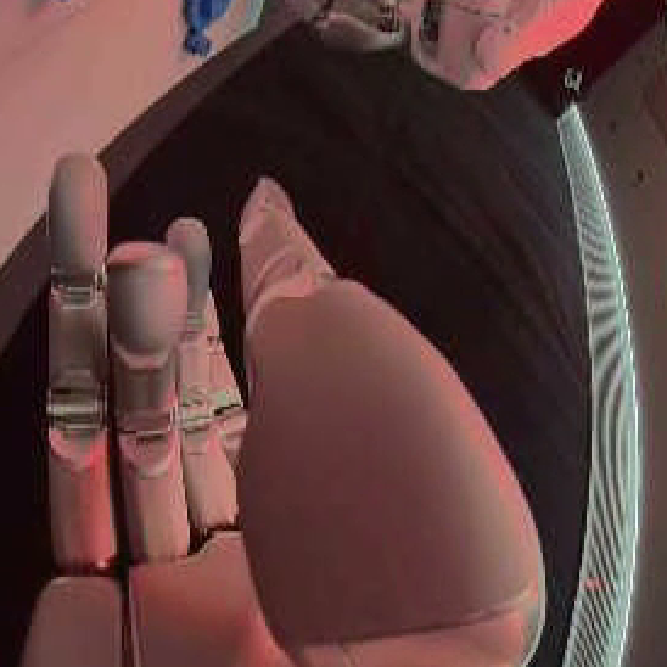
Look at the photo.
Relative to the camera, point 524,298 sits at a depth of 1.19 metres.
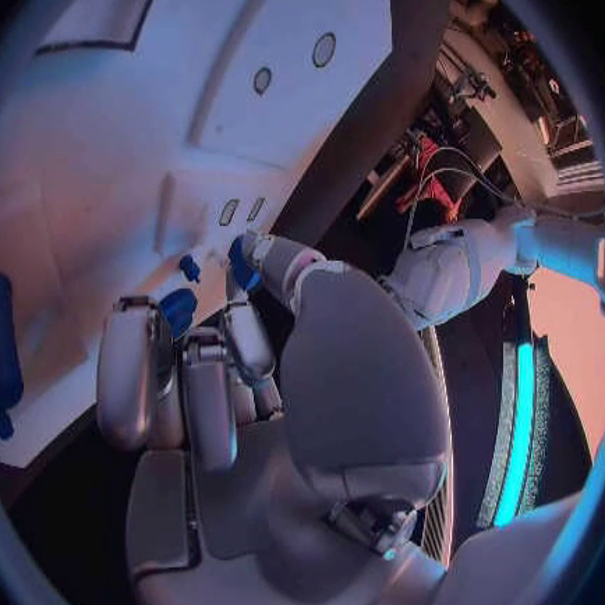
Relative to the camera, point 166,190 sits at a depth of 0.08 metres.
